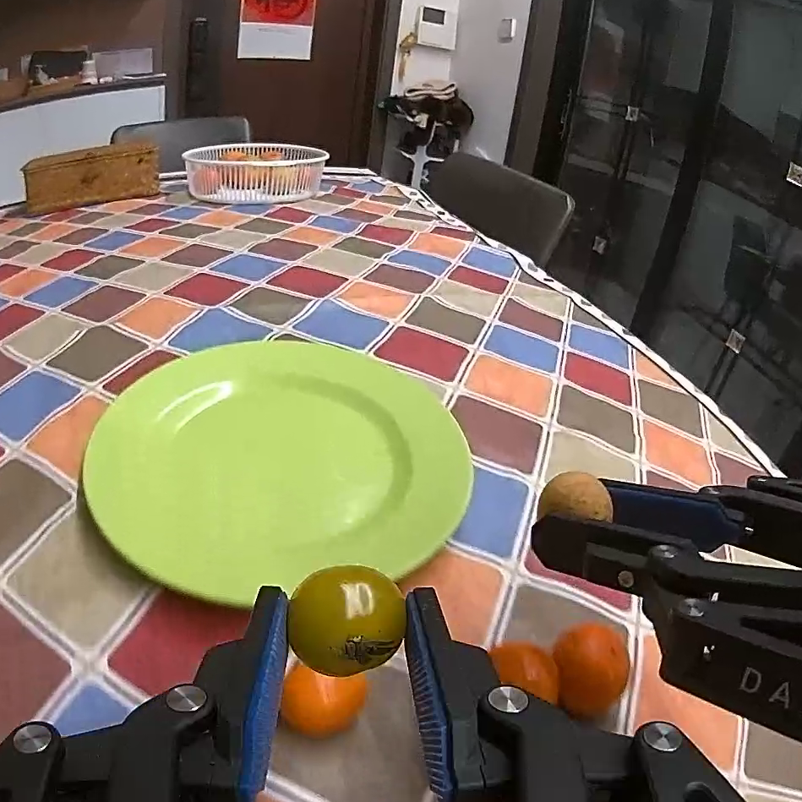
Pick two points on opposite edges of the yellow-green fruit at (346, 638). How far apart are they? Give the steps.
Real size ≈ 2.6 cm
Edges: (346, 565), (346, 678)
Size in pixels = 678 - 565 = 113 px
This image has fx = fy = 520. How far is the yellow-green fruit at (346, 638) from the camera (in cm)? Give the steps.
Distance from the camera = focal length * real size / size in pixels = 520 * 2.6 / 113 = 12.0 cm
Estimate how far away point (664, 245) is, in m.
1.224
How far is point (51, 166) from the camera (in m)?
0.687
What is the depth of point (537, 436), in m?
0.353
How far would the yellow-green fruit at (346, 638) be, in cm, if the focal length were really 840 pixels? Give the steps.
Distance from the camera = focal length * real size / size in pixels = 840 * 2.6 / 113 = 19.3 cm
